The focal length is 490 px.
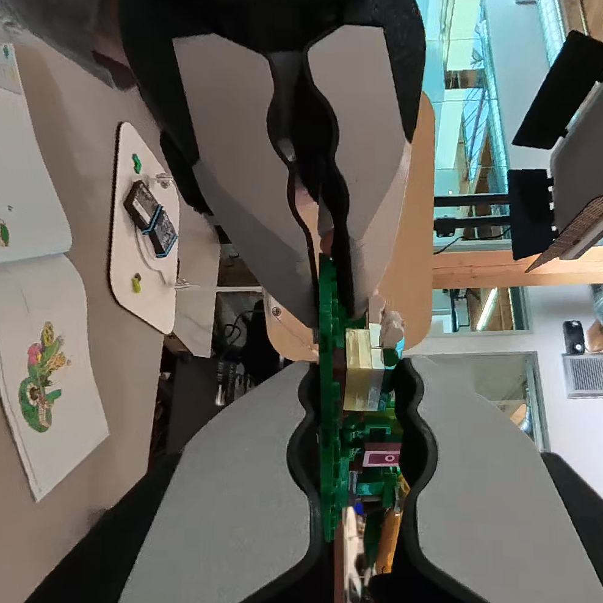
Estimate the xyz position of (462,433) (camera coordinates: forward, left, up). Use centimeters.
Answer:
(9.2, -3.3, -2.7)

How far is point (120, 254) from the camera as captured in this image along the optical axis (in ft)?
2.012

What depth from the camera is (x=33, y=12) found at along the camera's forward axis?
0.234m

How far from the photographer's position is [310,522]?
2.90 inches

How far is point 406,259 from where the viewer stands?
2.242 feet

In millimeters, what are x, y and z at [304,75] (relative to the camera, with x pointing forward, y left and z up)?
(165, -3, 64)

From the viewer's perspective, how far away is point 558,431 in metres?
3.742

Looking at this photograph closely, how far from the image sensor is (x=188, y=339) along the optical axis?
799mm

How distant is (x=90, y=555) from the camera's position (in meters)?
0.072

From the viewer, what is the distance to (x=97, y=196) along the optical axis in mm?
588

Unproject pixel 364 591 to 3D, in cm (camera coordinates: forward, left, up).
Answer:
(140.1, -20.1, -92.9)

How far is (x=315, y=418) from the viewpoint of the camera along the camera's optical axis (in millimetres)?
121
